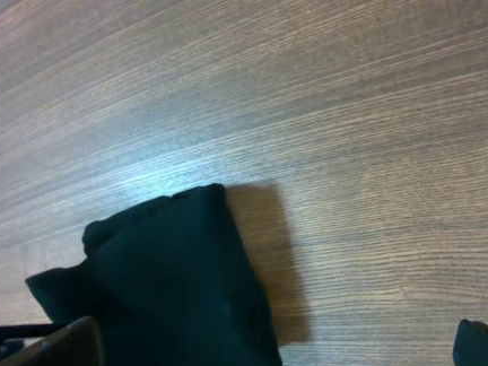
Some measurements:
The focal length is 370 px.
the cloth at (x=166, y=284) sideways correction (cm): 9.4 to the left
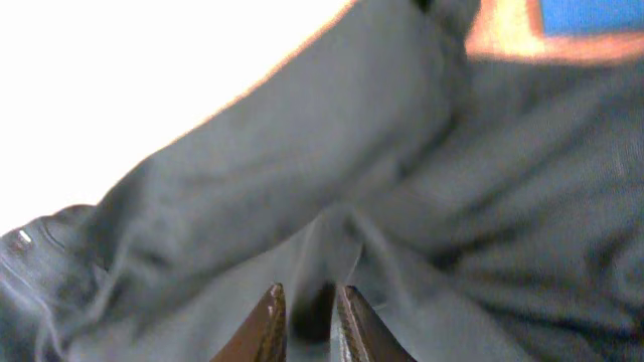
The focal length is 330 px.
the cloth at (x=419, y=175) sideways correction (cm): 5.1 to the right
